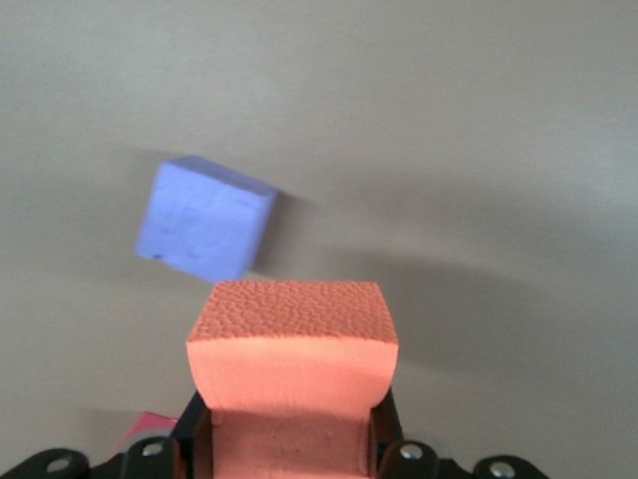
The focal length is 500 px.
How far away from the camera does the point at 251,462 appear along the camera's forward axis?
0.459 feet

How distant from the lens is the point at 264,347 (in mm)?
133

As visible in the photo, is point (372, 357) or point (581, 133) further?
point (581, 133)

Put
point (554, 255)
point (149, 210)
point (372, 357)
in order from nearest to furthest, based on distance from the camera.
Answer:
point (372, 357) → point (149, 210) → point (554, 255)

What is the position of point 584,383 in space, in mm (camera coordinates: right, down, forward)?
(191, 104, 357)

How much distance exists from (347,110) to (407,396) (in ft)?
0.683

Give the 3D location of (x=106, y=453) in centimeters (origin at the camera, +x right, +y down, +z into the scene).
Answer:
(-16.4, 16.6, 38.9)

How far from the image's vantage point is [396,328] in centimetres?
35.5

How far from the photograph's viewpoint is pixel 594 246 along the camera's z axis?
33.6 cm

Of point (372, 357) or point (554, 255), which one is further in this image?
point (554, 255)

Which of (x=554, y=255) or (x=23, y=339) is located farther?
(x=23, y=339)

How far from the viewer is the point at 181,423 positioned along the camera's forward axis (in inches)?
5.15

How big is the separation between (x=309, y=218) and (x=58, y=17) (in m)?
0.208

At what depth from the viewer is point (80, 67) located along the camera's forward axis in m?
0.329

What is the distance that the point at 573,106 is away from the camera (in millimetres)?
318

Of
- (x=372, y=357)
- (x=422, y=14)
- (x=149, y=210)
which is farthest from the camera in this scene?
(x=422, y=14)

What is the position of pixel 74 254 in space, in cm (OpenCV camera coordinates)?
(-17.3, 1.1, 35.6)

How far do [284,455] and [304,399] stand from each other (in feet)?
0.059

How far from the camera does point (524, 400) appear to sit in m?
0.362

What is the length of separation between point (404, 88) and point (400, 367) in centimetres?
19.3

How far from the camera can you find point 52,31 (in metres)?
0.325

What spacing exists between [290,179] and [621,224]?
225mm

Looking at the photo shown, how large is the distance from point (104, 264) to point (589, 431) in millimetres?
373
